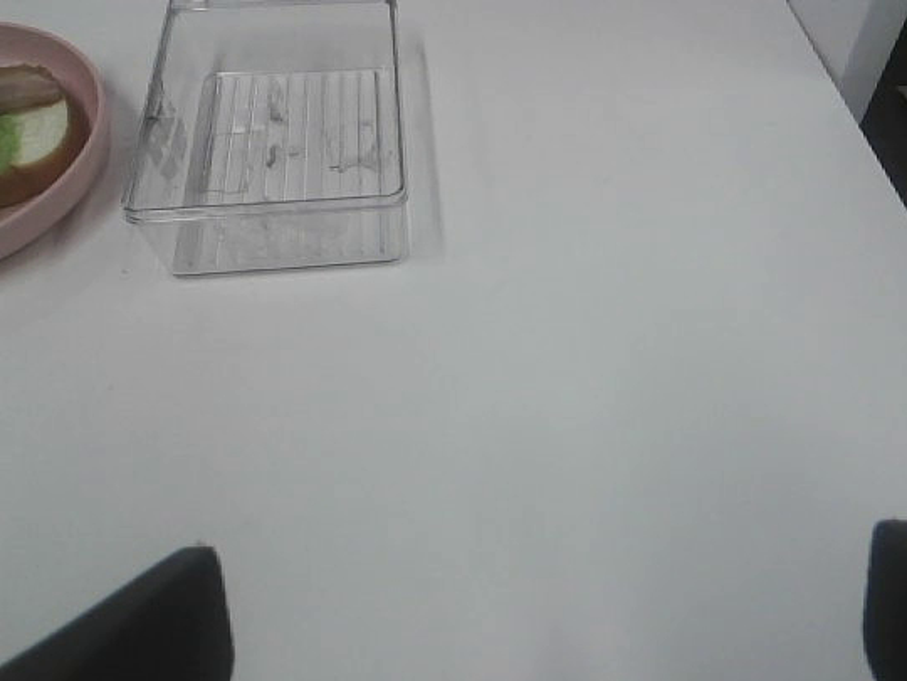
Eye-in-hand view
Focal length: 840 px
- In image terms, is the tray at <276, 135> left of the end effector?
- yes
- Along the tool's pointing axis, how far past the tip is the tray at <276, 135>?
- The forward distance from the fingertips along the gripper's axis to the tray at <276, 135> is 42 cm.
